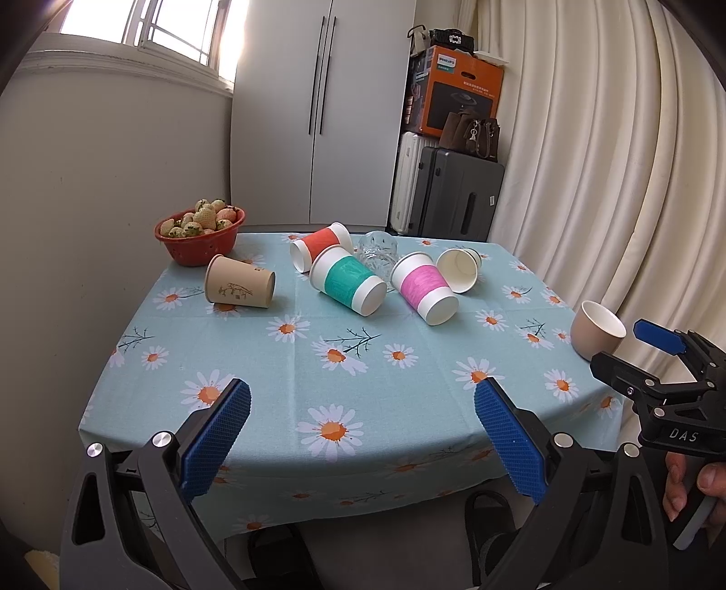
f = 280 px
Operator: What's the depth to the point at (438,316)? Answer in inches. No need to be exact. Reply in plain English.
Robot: The camera is 15 inches from the point at (438,316).
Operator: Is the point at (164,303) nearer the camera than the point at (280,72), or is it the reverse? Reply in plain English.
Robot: Closer: the point at (164,303)
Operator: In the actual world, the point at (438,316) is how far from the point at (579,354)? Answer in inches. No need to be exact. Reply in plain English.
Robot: It's about 10 inches.
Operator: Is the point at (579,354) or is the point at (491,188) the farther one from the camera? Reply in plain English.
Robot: The farther one is the point at (491,188).
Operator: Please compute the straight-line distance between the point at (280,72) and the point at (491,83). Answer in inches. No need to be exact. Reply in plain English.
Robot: They're about 46 inches apart.
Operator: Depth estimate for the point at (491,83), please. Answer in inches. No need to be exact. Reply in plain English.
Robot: I'd say 41 inches.
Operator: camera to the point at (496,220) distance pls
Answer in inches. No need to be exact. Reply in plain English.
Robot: Depth: 51 inches.
